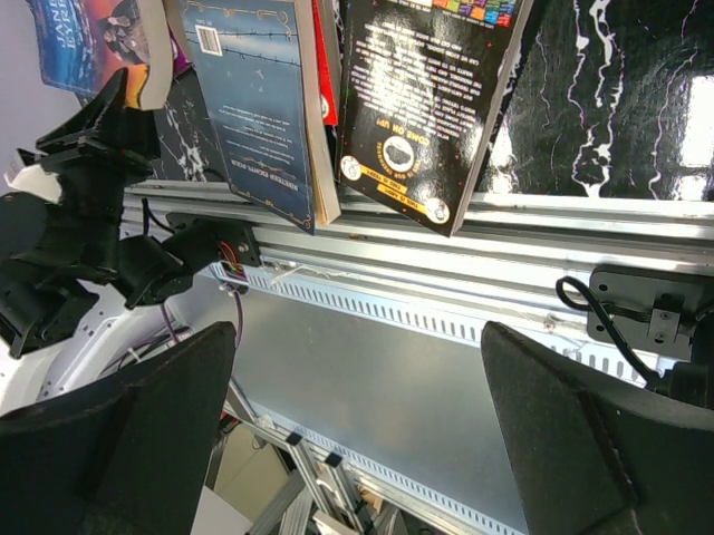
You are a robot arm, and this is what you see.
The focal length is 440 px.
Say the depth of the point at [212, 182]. about 57.6 cm
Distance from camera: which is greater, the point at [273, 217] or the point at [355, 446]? the point at [355, 446]
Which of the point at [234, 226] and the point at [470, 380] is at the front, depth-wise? the point at [470, 380]
